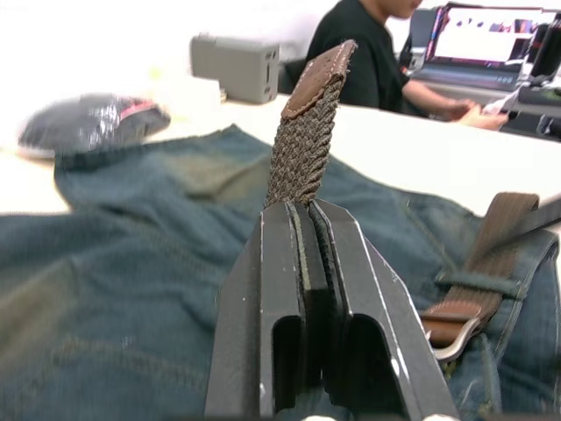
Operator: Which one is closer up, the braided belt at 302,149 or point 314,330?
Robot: point 314,330
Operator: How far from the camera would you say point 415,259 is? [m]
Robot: around 0.299m
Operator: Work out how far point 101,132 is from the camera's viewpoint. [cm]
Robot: around 48.0cm
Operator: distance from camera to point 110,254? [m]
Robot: around 0.279m
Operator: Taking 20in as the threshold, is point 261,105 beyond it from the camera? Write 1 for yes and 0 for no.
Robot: 1
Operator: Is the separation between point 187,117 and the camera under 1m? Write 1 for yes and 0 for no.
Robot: 1
